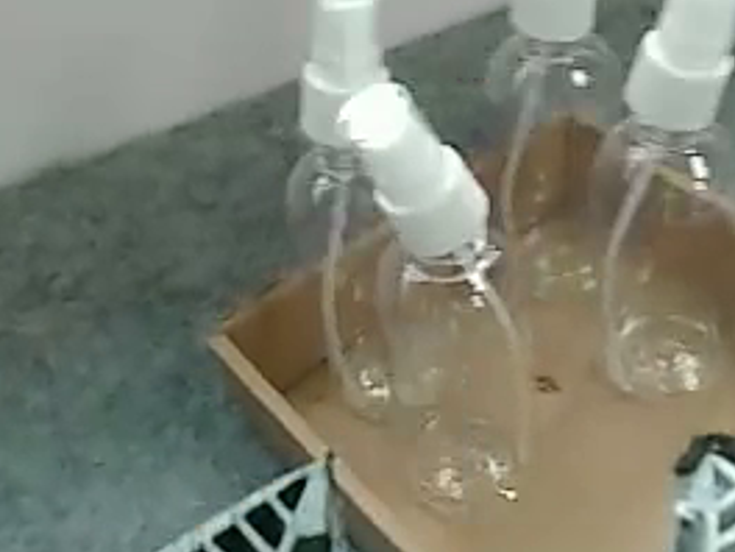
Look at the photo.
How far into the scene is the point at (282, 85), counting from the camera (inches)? Estimated at 20.5 in.
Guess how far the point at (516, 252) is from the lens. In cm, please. About 43.4 cm from the camera.
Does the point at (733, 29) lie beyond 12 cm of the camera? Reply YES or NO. YES.
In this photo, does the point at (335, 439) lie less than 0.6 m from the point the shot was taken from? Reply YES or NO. YES.
